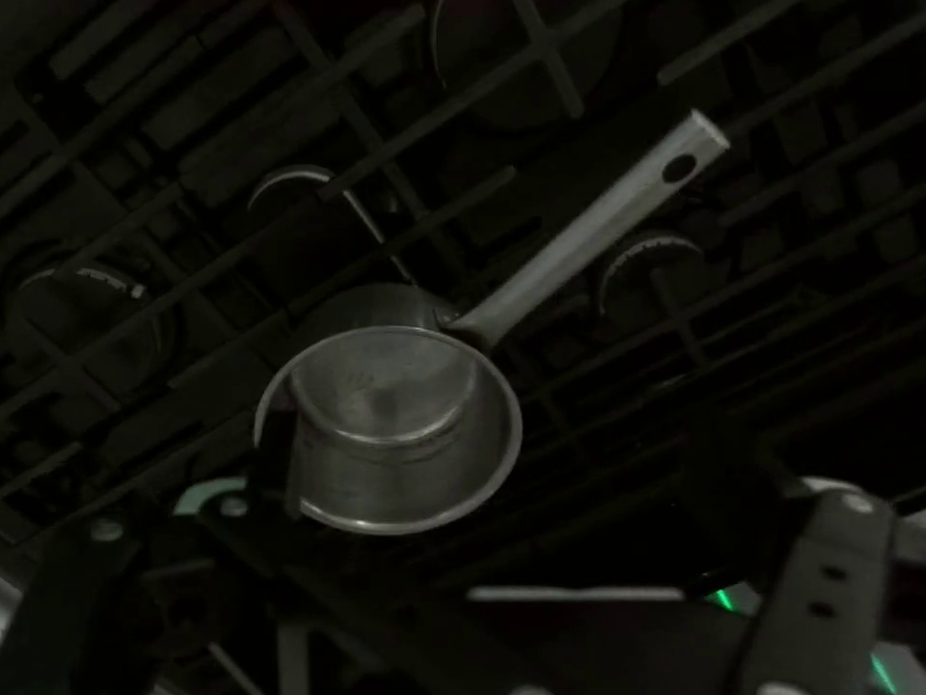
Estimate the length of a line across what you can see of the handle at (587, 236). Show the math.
Real size ≈ 14.6 cm
Endpoints: (474, 336), (715, 125)
Apparent size = √((715 − 474)² + (336 − 125)²) = 320 px
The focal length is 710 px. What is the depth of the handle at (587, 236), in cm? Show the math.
Depth = focal length × real size / apparent size = 710 × 14.6 / 320 = 32.4 cm
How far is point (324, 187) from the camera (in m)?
0.410
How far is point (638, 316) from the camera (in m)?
0.489
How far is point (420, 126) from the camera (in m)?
0.390
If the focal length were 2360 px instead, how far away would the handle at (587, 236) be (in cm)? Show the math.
Depth = focal length × real size / apparent size = 2360 × 14.6 / 320 = 107.7 cm
